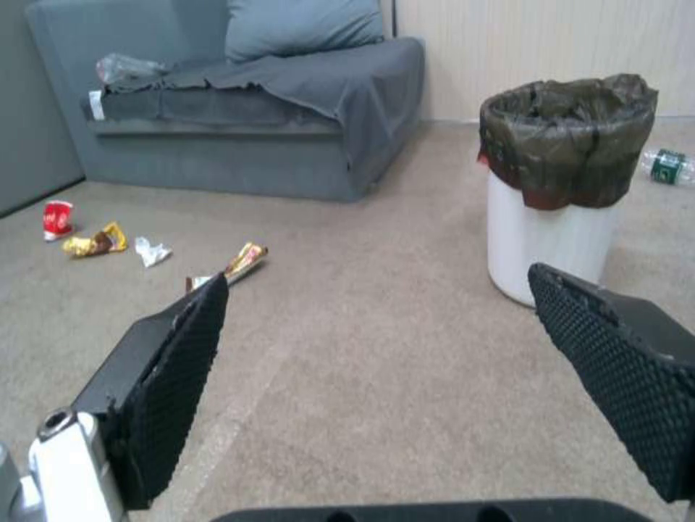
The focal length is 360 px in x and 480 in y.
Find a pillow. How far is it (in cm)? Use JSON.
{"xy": [281, 27], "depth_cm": 142.0}
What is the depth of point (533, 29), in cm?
137.5
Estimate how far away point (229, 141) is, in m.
1.203
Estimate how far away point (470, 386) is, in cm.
49.4
